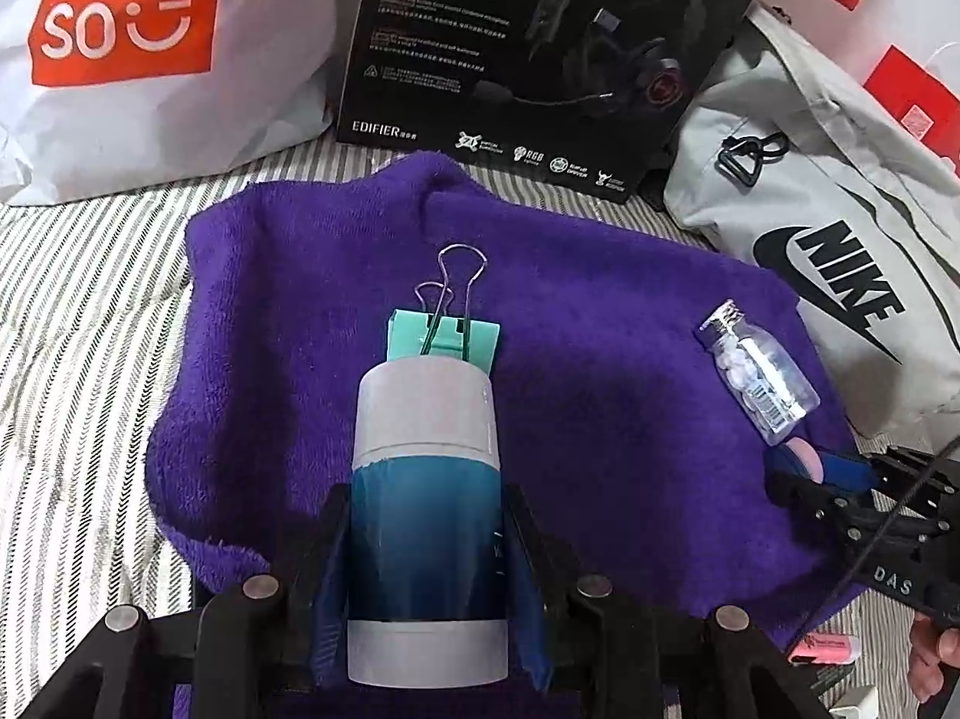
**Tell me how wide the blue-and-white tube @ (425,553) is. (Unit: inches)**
roughly 1.3 in

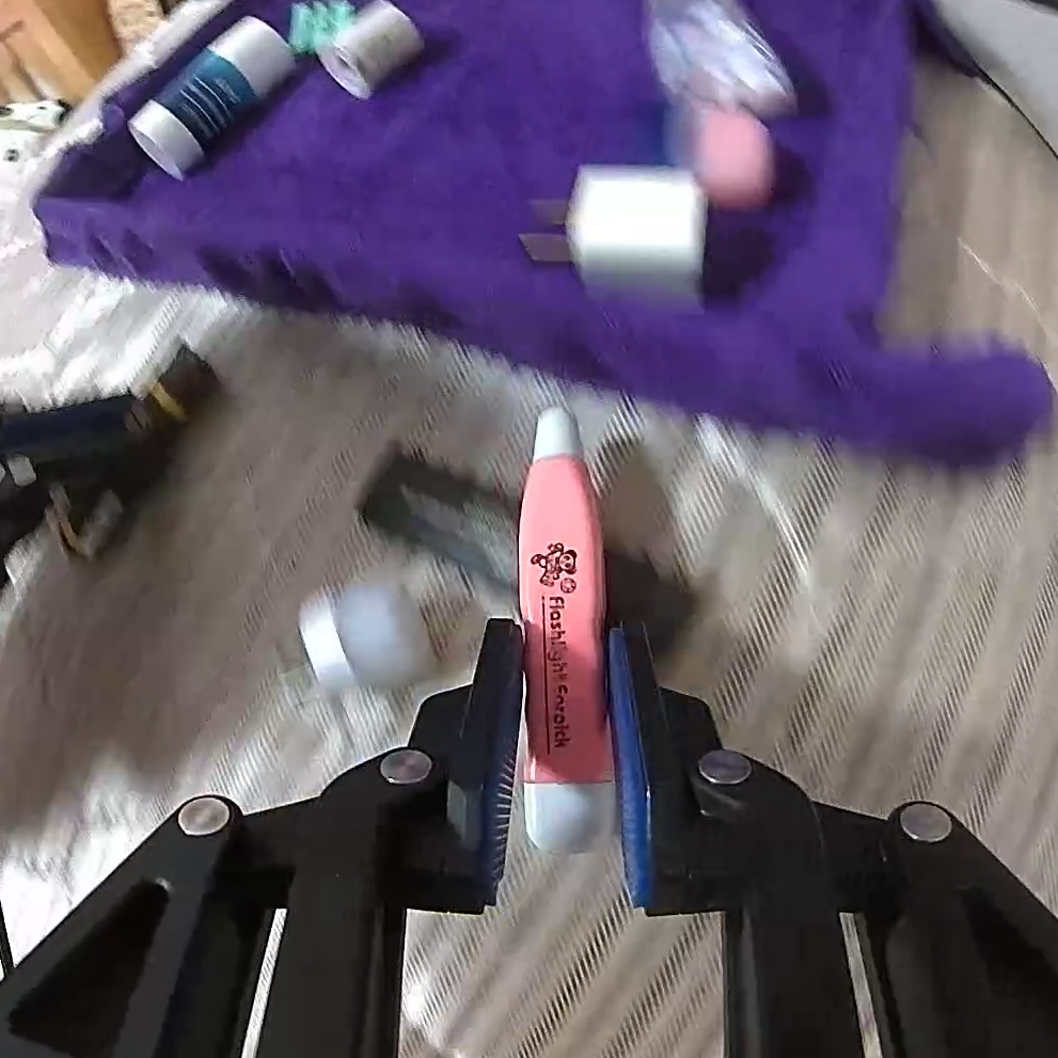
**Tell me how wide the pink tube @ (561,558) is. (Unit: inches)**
roughly 0.5 in

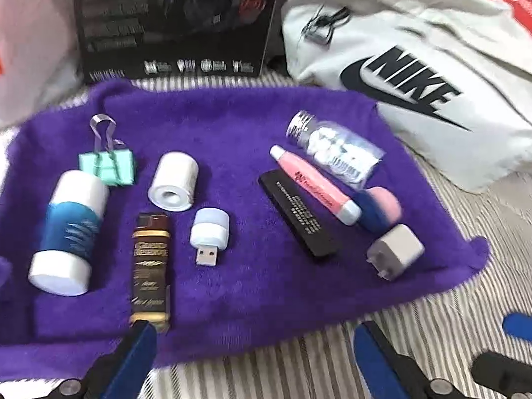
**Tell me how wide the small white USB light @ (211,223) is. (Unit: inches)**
roughly 0.9 in

